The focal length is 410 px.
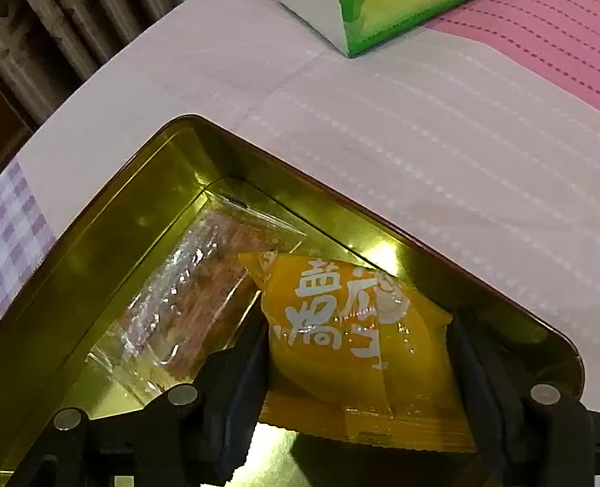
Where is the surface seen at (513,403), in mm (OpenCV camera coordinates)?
(42, 34, 70)

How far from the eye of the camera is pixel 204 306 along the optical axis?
0.509 ft

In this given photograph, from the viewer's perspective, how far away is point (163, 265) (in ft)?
0.53

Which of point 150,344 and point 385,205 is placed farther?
point 385,205

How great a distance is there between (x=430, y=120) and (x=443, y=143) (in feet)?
0.05

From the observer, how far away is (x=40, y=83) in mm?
681

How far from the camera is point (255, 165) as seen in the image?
0.487ft

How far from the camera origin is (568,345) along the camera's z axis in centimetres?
8.6

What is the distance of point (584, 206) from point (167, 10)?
0.91m

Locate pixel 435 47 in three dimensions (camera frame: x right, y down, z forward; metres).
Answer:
(0.077, -0.115, 0.209)

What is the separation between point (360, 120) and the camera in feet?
0.64

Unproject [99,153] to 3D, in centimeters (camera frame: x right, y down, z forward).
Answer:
(-13.3, -5.5, 23.8)

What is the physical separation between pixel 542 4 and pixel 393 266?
0.744 ft

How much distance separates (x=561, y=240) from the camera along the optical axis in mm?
145

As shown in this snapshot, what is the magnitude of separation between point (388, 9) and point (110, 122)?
0.634 ft

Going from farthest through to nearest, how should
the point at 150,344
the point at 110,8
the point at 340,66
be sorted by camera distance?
1. the point at 110,8
2. the point at 340,66
3. the point at 150,344

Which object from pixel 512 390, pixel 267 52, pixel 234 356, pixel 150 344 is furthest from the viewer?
pixel 267 52

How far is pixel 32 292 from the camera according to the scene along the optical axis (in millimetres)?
144

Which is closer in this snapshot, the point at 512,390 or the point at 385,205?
the point at 512,390

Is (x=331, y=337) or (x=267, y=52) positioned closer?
(x=331, y=337)

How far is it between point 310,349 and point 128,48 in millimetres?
306

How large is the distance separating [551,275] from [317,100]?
0.15 metres

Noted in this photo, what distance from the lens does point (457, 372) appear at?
9.1 centimetres
